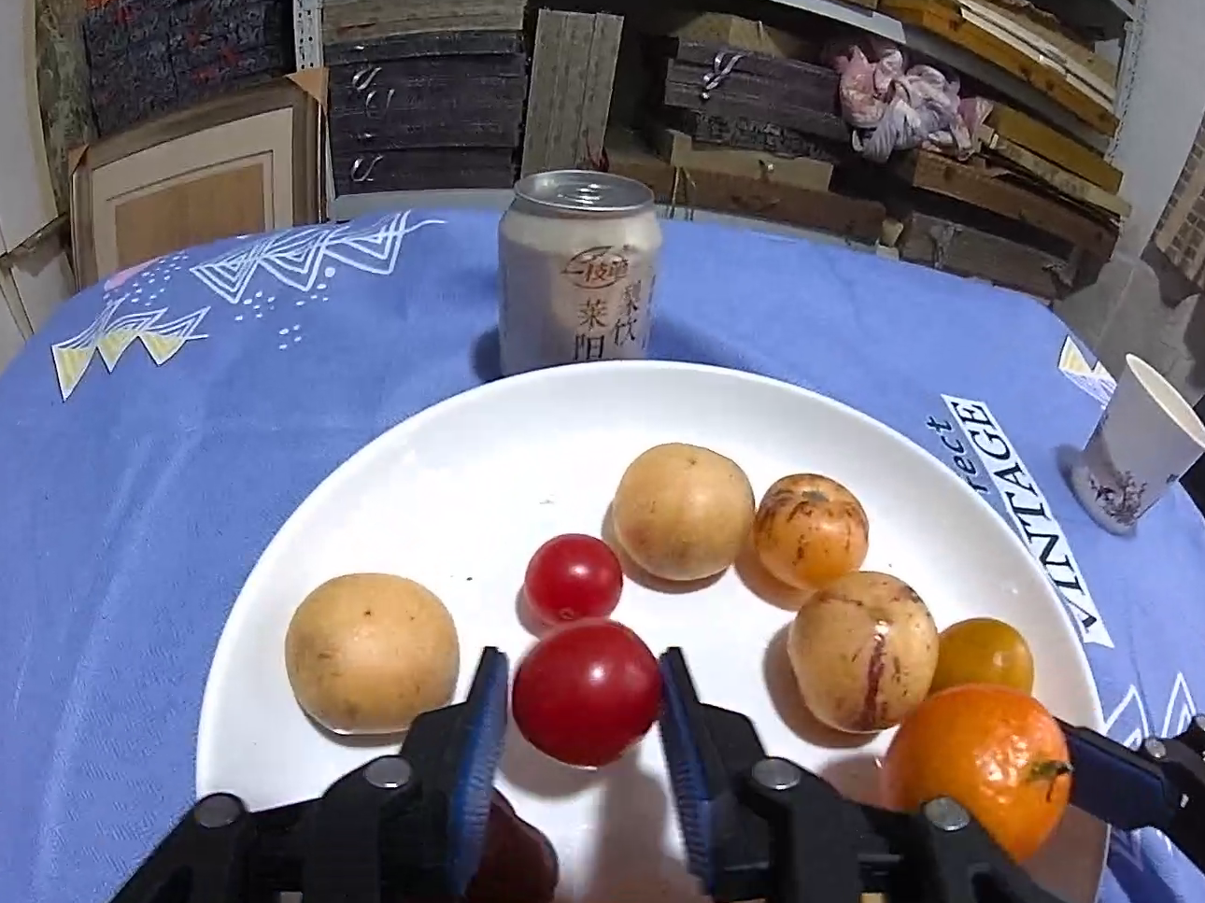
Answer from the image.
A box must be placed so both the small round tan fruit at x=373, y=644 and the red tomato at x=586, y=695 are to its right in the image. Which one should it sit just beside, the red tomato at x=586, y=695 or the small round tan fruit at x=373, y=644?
the small round tan fruit

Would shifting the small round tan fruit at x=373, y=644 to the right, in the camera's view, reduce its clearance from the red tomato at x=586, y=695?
yes

